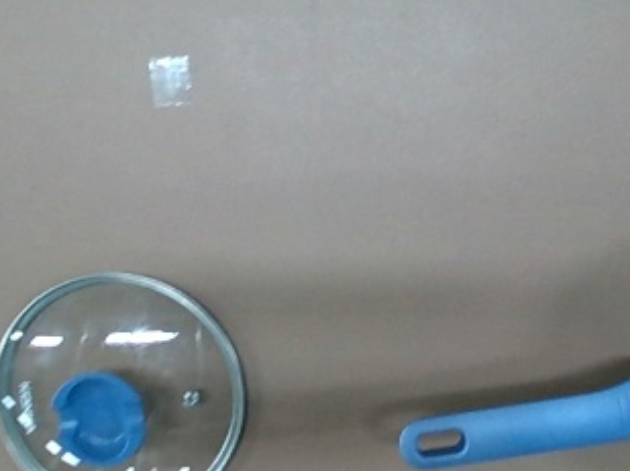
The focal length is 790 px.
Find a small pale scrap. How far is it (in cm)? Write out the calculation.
Pixel: (172, 80)
Opposite edges: (169, 56), (169, 107)
Apparent size = 107 - 56 = 51 px
Physical size: about 3.2 cm
Depth = focal length * physical size / apparent size = 790 * 3.2 / 51 = 49.6 cm
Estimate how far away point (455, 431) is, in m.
0.436
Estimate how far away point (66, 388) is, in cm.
48.6
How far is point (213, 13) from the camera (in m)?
0.493
